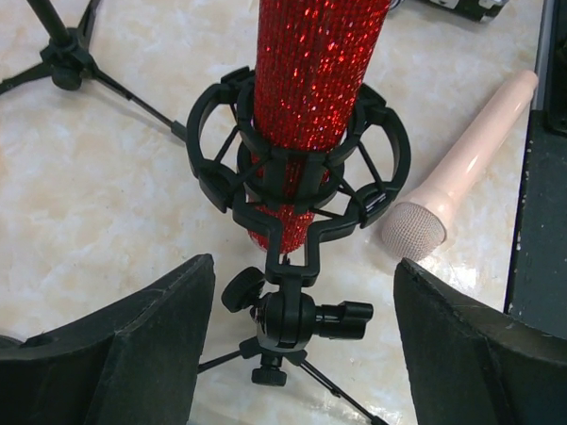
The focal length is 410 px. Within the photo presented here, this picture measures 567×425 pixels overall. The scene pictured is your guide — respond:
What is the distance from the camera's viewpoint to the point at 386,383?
0.308m

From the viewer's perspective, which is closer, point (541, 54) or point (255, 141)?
point (255, 141)

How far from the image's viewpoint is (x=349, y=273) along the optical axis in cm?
33.5

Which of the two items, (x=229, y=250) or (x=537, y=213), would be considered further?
(x=537, y=213)

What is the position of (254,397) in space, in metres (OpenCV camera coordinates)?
(-0.021, 0.137, 0.300)

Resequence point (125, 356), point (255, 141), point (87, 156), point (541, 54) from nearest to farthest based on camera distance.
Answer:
point (125, 356) < point (255, 141) < point (87, 156) < point (541, 54)

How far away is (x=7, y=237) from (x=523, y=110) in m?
0.466

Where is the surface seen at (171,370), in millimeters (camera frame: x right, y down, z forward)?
(-28, 40, 104)

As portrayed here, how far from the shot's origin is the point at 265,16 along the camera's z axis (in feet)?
0.415

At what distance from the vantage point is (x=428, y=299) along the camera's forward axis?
4.12 inches

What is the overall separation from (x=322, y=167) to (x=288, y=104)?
0.104ft

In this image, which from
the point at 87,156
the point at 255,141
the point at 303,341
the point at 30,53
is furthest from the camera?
the point at 30,53

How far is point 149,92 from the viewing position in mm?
383

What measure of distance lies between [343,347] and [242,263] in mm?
104

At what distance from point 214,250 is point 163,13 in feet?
0.830

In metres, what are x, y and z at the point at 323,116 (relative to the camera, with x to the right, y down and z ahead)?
(0.014, -0.034, 0.146)

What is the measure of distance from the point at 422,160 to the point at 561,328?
7.24 inches

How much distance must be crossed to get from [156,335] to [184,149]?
0.290 meters

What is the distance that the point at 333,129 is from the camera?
153mm

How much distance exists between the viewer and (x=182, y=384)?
11.4 centimetres

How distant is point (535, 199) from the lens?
0.365m

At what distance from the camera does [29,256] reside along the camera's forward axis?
0.326 m

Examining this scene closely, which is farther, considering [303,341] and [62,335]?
[303,341]
